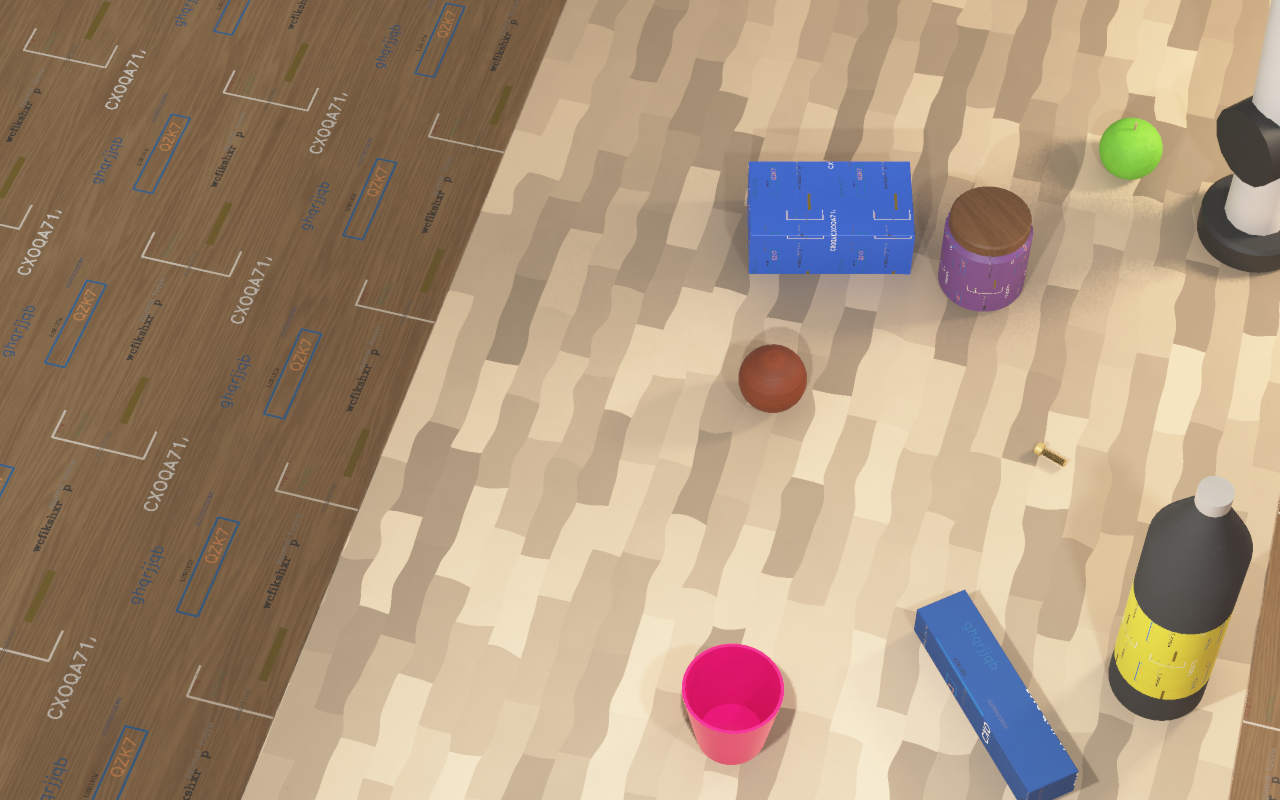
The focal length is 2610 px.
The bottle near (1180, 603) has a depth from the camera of 2.2 m.
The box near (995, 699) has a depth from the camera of 2.3 m.
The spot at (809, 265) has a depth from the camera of 2.6 m.
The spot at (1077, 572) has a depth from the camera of 2.4 m.
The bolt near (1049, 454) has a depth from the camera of 2.5 m.
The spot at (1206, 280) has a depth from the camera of 2.6 m.
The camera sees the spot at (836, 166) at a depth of 2.6 m.
